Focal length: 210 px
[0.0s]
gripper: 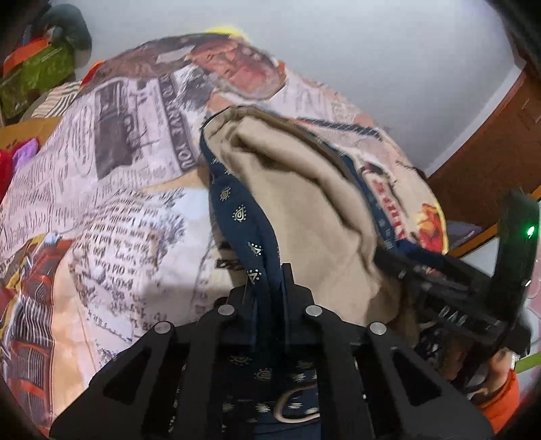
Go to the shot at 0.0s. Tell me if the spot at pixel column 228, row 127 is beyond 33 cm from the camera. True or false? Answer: false
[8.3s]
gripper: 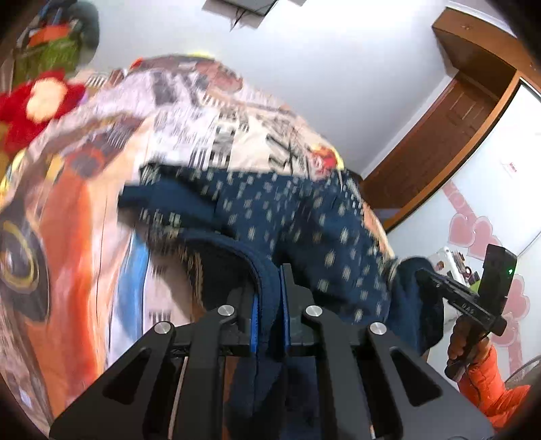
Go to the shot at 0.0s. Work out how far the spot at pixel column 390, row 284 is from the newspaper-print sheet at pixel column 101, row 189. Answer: 31.0 cm
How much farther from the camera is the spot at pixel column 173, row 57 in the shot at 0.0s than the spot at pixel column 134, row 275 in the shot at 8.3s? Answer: 5.0 cm
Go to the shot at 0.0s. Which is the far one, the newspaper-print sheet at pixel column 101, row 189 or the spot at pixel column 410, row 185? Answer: the spot at pixel column 410, row 185
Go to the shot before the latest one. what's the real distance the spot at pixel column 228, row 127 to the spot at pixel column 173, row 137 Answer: 10.0 cm
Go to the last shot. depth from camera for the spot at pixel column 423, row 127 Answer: 166.0 cm
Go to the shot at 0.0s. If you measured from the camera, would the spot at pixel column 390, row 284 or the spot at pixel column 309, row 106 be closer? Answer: the spot at pixel column 390, row 284
